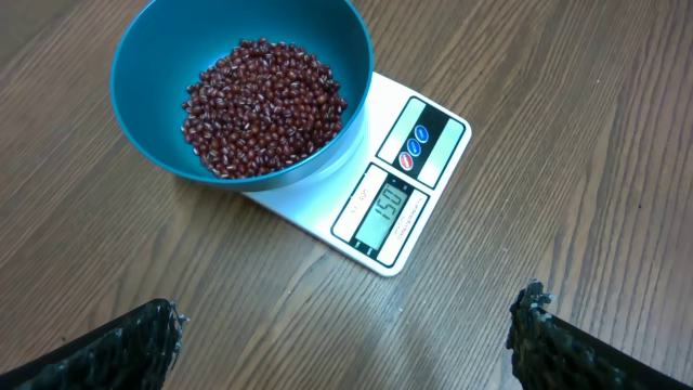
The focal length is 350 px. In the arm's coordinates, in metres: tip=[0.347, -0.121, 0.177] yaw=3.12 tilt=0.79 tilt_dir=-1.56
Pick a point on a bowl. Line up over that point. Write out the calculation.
Bowl: at (151, 75)
Going straight down, the gripper lands at: (355, 319)
Offset right in the image: about -0.145 m
Offset up in the image: about 0.164 m
Image right, in the arm's axes = (cos(yaw), sin(yaw)) = (cos(3.12), sin(3.12)) = (-1.000, 0.022)
Image up, in the arm's axes = (-sin(yaw), cos(yaw)) = (-0.022, -1.000)
Move = offset right * image right + offset up * image up = -0.145 * (-1.000, 0.022) + 0.164 * (-0.022, -1.000) = (0.141, -0.167) m
New position = tip + move = (0.347, -0.121) + (0.141, -0.167) = (0.488, -0.288) m
Distance to move = sqrt(0.141^2 + (-0.167)^2) = 0.219 m
Lined up to begin with (within 0.02 m)? 0.219 >= 0.02, so no
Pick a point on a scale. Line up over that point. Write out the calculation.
Scale: at (417, 141)
Going straight down, the gripper lands at: (355, 319)
Offset right in the image: about 0.053 m
Offset up in the image: about 0.141 m
Image right, in the arm's axes = (cos(yaw), sin(yaw)) = (cos(3.12), sin(3.12)) = (-1.000, 0.022)
Image up, in the arm's axes = (-sin(yaw), cos(yaw)) = (-0.022, -1.000)
Move = offset right * image right + offset up * image up = 0.053 * (-1.000, 0.022) + 0.141 * (-0.022, -1.000) = (-0.056, -0.140) m
New position = tip + move = (0.347, -0.121) + (-0.056, -0.140) = (0.291, -0.261) m
Distance to move = sqrt((-0.056)^2 + (-0.140)^2) = 0.151 m
Lined up to begin with (within 0.02 m)? 0.151 >= 0.02, so no
